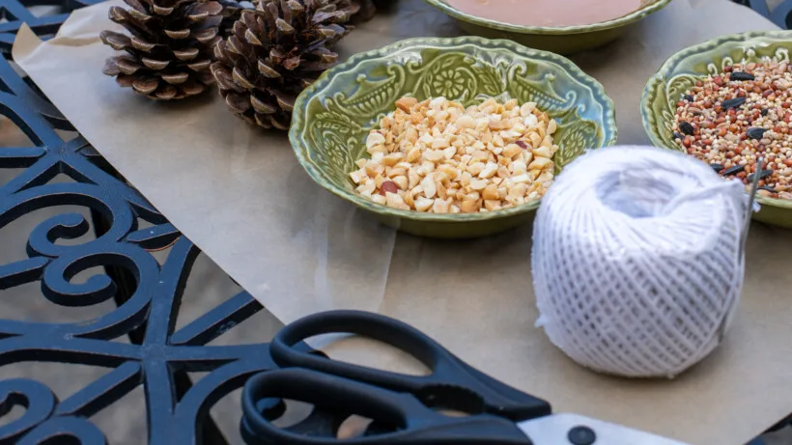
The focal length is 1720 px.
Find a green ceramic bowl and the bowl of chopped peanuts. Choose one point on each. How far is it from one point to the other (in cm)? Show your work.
Green ceramic bowl: at (461, 81), depth: about 83.1 cm
Bowl of chopped peanuts: at (449, 131), depth: about 79.0 cm
Offset across the image: about 2.3 cm
Depth offset = 83.1 - 79.0 = 4.1 cm
Total distance = sqrt(offset across the image^2 + depth offset^2) = sqrt(2.3^2 + 4.1^2) = 4.7 cm
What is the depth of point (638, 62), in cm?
87.4
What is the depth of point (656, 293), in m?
0.667
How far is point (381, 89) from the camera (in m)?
0.820
